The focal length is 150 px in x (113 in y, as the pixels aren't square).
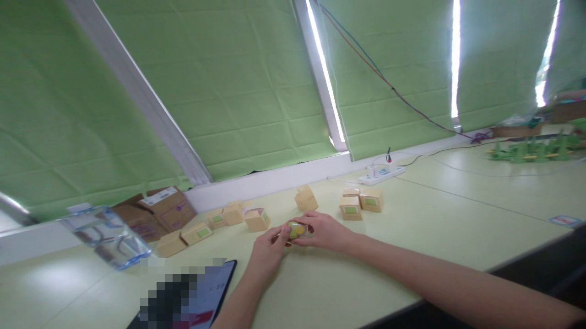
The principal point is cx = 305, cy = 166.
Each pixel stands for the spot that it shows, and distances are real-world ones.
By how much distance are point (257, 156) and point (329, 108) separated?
0.517 m

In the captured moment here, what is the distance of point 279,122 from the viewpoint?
78.0 cm

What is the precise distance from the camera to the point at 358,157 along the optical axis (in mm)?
801

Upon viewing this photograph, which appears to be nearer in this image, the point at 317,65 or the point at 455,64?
the point at 317,65

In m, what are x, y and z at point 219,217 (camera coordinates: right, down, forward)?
(-0.309, 0.244, 0.534)

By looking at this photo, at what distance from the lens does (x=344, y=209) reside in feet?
1.332

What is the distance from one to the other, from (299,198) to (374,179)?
34.3 centimetres

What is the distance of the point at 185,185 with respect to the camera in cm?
74.8

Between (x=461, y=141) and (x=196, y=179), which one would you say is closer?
(x=196, y=179)

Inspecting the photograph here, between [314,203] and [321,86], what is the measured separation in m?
0.744

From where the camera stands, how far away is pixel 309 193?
19.57 inches

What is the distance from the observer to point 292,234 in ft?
1.058

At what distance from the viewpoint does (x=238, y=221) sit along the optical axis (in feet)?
1.788

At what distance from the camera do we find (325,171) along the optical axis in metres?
0.795

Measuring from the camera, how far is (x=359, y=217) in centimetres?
40.7

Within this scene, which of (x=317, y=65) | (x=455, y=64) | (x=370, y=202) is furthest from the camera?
(x=455, y=64)

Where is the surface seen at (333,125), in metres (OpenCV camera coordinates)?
(0.154, -0.300, 0.813)

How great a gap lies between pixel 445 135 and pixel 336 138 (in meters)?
0.660

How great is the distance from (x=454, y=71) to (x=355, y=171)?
96.3 centimetres

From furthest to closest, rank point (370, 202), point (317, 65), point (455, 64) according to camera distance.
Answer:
1. point (455, 64)
2. point (317, 65)
3. point (370, 202)

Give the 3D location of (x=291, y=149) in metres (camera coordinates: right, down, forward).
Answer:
(-0.081, -0.126, 0.841)

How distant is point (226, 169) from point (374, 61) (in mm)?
1024
